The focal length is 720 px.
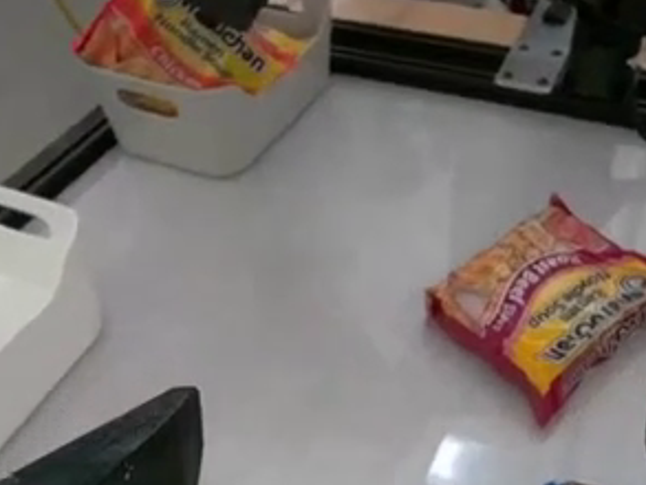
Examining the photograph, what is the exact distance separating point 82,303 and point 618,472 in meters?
0.32

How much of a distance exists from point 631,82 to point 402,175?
214 mm

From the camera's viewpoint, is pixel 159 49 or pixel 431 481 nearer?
pixel 431 481

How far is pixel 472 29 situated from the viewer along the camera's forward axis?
2.287 ft

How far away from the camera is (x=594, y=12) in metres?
0.57

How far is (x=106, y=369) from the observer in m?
0.44

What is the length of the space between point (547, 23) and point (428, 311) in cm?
37.1

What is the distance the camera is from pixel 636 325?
40.3 centimetres

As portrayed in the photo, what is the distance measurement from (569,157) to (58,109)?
2.02 m

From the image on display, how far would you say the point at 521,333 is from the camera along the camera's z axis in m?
0.39

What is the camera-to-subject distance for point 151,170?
588 millimetres

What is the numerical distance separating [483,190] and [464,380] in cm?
18.0

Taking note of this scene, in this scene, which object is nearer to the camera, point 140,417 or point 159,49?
point 140,417

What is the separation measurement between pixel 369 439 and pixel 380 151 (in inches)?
10.73

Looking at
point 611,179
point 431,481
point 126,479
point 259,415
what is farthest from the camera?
point 611,179

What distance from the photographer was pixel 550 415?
37.3 cm

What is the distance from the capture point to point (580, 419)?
38.2 centimetres

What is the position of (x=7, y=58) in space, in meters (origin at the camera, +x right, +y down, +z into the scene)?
(-1.075, -0.624, 2.561)

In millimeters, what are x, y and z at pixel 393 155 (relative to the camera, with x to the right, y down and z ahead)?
(58, -69, 580)

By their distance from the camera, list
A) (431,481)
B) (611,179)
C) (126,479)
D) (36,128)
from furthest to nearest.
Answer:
(36,128) > (611,179) > (431,481) > (126,479)

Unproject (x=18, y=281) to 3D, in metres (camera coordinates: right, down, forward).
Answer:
(-0.200, 0.026, 0.482)

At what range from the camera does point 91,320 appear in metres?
0.44

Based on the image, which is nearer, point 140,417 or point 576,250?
point 140,417
